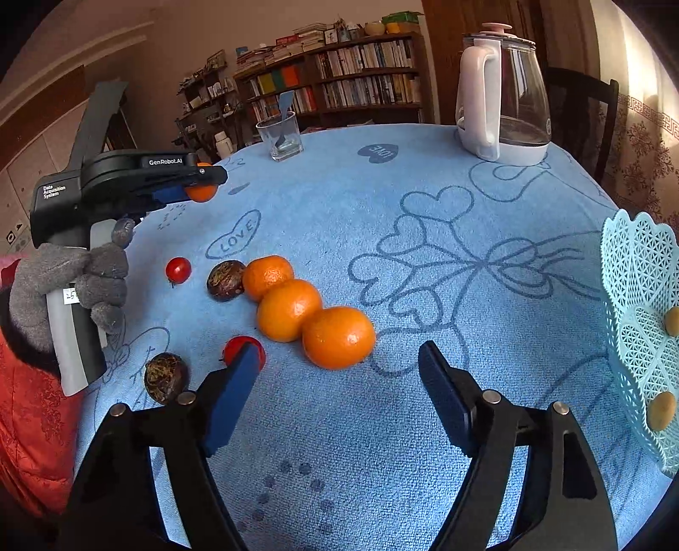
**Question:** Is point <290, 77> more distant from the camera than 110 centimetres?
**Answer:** yes

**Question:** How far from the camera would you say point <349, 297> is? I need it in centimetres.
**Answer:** Somewhere near 18.6 centimetres.

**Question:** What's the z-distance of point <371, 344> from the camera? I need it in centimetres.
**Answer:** Its depth is about 13.9 centimetres.

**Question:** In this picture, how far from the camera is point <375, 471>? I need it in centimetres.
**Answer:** That's 10.4 centimetres.

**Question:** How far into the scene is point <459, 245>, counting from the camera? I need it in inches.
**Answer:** Estimated at 7.6 inches.

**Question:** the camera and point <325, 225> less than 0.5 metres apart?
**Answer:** yes

